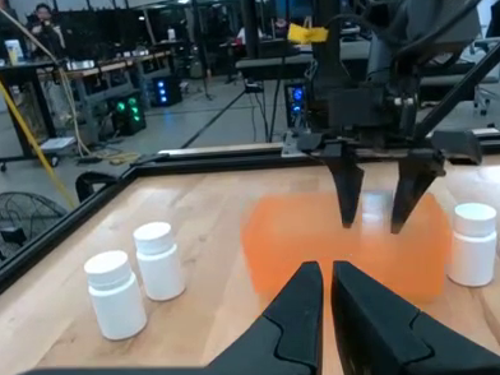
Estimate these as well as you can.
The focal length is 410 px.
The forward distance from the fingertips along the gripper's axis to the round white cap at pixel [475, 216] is 0.245 m.
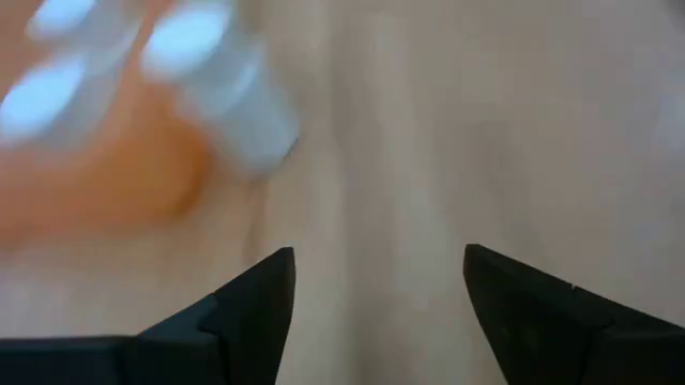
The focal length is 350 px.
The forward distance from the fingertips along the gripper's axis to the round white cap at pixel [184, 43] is 0.046 m.
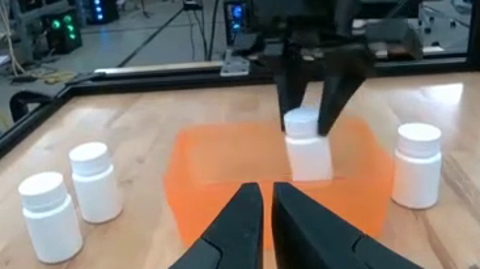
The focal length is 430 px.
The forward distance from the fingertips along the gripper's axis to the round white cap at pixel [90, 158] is 0.259 m.
